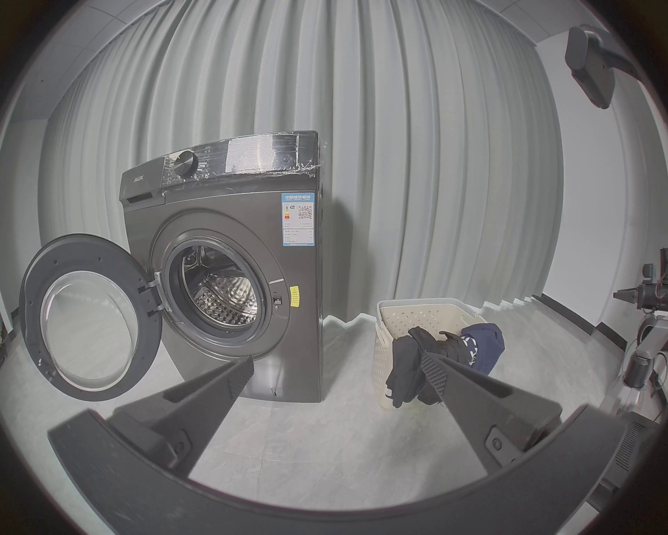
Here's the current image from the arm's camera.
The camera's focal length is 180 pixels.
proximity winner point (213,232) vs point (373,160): Point (213,232)
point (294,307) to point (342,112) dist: 93.6 centimetres
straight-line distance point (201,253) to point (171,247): 35.7 centimetres
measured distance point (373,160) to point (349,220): 35.5 centimetres
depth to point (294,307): 43.2 centimetres
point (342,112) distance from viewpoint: 73.6 centimetres
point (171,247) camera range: 37.9 centimetres
